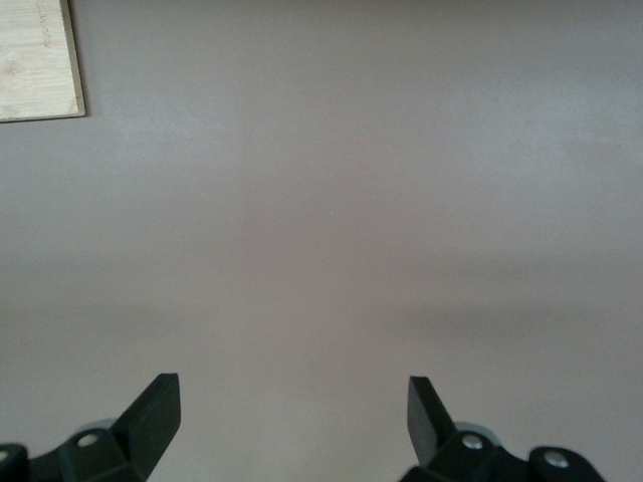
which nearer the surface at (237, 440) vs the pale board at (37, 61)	pale board at (37, 61)
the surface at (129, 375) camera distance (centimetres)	61
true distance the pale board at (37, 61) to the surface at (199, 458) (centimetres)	64
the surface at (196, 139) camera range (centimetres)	55
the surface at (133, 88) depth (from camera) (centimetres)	54
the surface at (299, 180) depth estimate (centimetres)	56
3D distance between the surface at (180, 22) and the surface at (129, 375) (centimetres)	53
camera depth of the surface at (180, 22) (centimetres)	52
